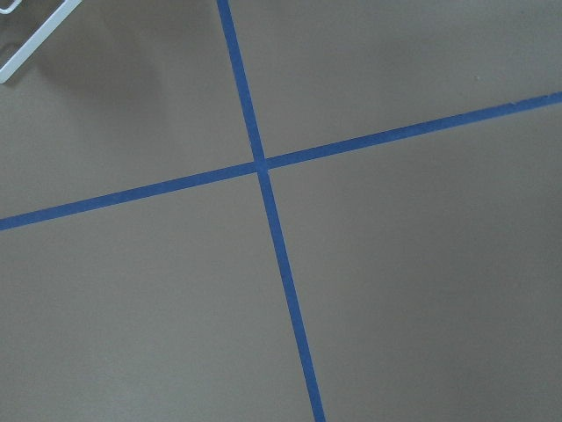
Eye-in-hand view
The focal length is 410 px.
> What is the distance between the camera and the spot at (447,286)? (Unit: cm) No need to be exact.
The depth is 38 cm.
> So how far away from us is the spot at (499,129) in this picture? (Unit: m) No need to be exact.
I'd say 0.37 m.
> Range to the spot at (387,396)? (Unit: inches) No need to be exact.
Maybe 15 in.
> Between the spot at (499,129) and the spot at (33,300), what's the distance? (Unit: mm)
approx 447 mm
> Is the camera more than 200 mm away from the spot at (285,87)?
yes
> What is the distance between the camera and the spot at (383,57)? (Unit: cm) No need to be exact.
Maybe 36 cm.
